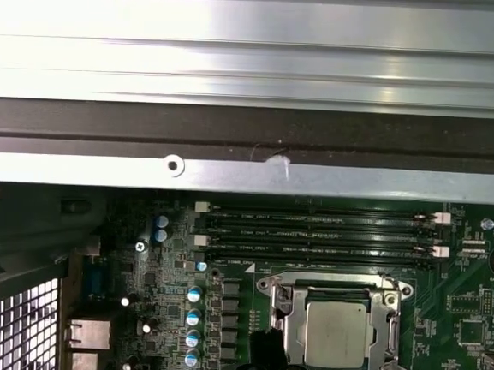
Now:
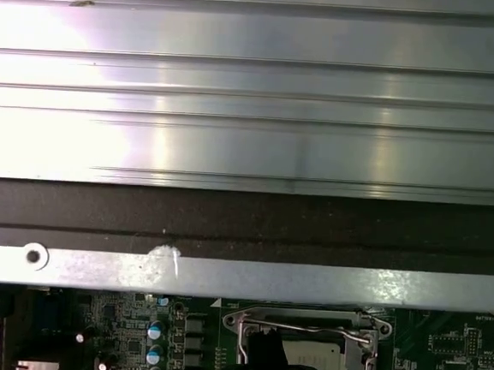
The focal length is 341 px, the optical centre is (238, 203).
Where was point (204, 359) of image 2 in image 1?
[239, 321]
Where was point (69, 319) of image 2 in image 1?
[113, 286]
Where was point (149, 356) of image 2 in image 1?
[189, 318]
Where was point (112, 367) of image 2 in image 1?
[154, 329]
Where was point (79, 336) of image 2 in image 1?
[124, 299]
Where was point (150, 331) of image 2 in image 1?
[189, 295]
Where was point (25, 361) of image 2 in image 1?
[78, 320]
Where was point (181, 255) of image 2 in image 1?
[290, 163]
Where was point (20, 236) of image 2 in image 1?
[159, 150]
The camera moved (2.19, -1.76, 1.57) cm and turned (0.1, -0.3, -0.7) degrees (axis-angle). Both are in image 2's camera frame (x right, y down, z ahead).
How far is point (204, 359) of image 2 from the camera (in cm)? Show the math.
Same point in image 1: (239, 321)
Lens distortion: small
Corrected for the turn = (239, 321) rotated by (-0.1, 0.3, 0.7) degrees = (239, 322)
Shift in y = 322 - 359 = -37 px
Pixels from centre = 322 - 203 = 119 px
Depth = (focal length * move down - pixels from centre * move ahead) / shift = (341 * (-1.76) - 119 * 1.57) / (-37) = (-600.16 - 186.83) / (-37) = -786.99 / (-37) = 21.3 cm
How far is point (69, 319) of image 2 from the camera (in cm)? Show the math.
Same point in image 1: (113, 286)
Lens distortion: small
Corrected for the turn = (113, 286) rotated by (-0.1, 0.3, 0.7) degrees = (114, 285)
Shift in x = 114 - 69 = 45 px
Pixels from centre = 114 - 238 = -124 px
Depth = (focal length * move right - pixels from centre * move ahead) / shift = (341 * 2.19 - (-124) * 1.57) / 45 = (746.79 - (-194.68)) / 45 = 941.47 / 45 = 20.9 cm
